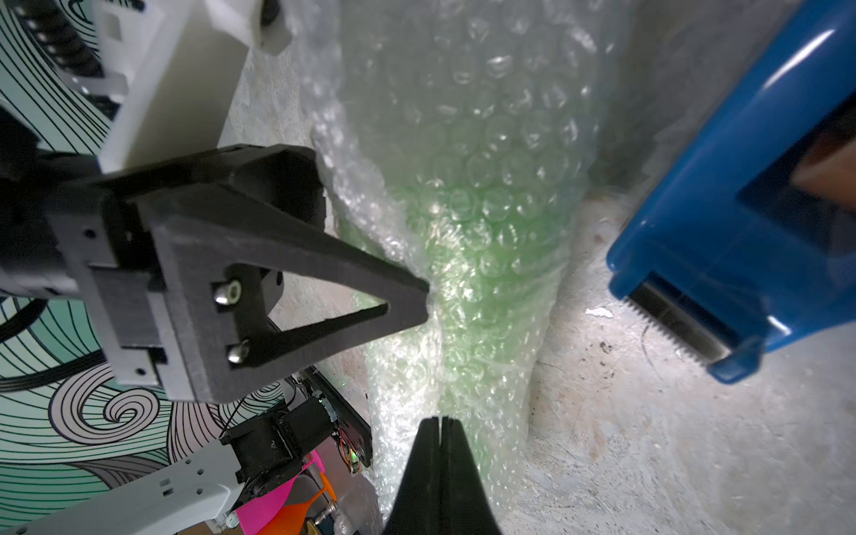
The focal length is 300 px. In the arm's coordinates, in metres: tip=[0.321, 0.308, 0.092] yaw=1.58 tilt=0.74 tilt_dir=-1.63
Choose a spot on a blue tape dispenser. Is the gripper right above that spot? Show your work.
Blue tape dispenser: pixel (741, 208)
Where the gripper would land: (497, 374)
Offset right in the picture ≈ 0.050 m
Offset up in the picture ≈ 0.068 m
Picture right, in the arm's axes = (cos(yaw), sin(yaw)) = (cos(1.58), sin(1.58)) = (-0.009, 1.000)
Picture up, in the arm's axes = (-sin(yaw), cos(yaw)) = (-1.000, -0.009)
Move = offset right × picture right + offset up × picture up = 0.050 × (-0.009, 1.000) + 0.068 × (-1.000, -0.009) = (-0.068, 0.049) m
New position = tip + move = (0.321, 0.308) + (-0.068, 0.049) = (0.253, 0.357) m
Distance to move = √((-0.068)² + 0.049²) = 0.084 m
Lined up (within 0.02 m)? 0.084 ≥ 0.02, so no
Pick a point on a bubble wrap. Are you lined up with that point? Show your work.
Bubble wrap: pixel (487, 115)
Where the gripper would land: (497, 374)
Offset right in the picture ≈ -0.005 m
Offset up in the picture ≈ 0.086 m
Picture right, in the arm's axes = (cos(yaw), sin(yaw)) = (cos(1.58), sin(1.58)) = (-0.009, 1.000)
Picture up, in the arm's axes = (-sin(yaw), cos(yaw)) = (-1.000, -0.009)
Move = offset right × picture right + offset up × picture up = -0.005 × (-0.009, 1.000) + 0.086 × (-1.000, -0.009) = (-0.086, -0.006) m
New position = tip + move = (0.321, 0.308) + (-0.086, -0.006) = (0.235, 0.302) m
Distance to move = √((-0.086)² + (-0.006)²) = 0.086 m
Lined up (within 0.02 m)? 0.086 ≥ 0.02, so no
